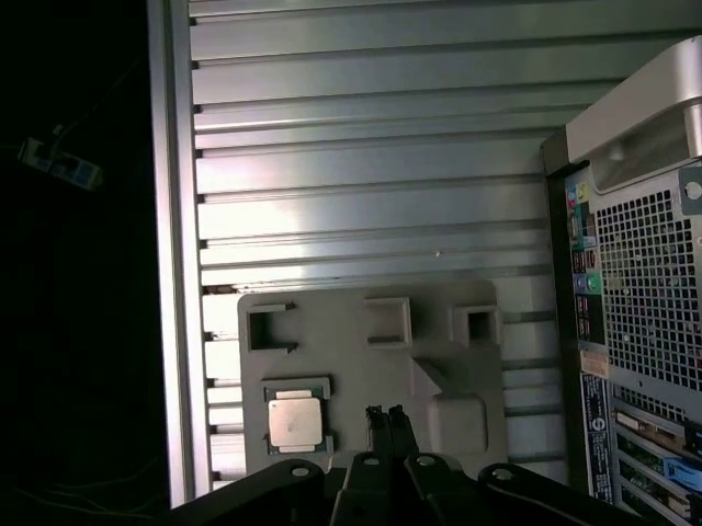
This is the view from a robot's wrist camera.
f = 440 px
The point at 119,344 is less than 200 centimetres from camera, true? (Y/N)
Y
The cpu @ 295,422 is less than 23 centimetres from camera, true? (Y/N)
N
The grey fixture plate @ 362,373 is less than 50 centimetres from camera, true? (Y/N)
Y
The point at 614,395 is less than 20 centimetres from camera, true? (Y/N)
N
